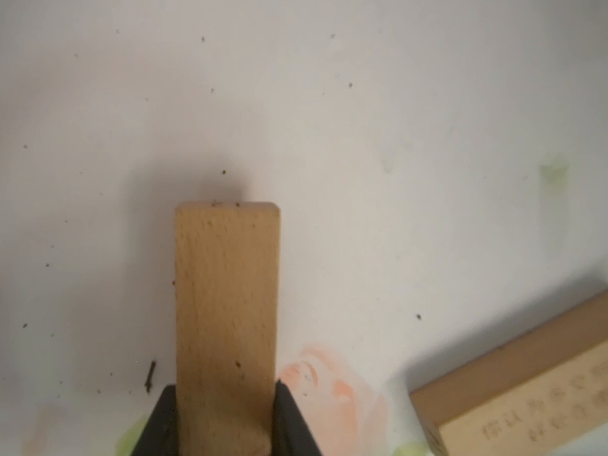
[INFO] depth offset the spot at pixel (443,352) relative to the pale wood block near (227,300): 4.4 cm
[INFO] estimated depth of the spot at pixel (142,260): 9.3 cm
[INFO] 3D dist the spot at pixel (142,260) to the pale wood block near (227,300): 3.3 cm
[INFO] estimated depth of the spot at pixel (288,272): 10.6 cm
[INFO] viewer distance to the spot at pixel (413,63): 10.8 cm
[INFO] the spot at pixel (67,340) distance from lens: 9.0 cm
[INFO] farther item, the spot at pixel (12,437) vs the spot at pixel (510,446): the spot at pixel (510,446)
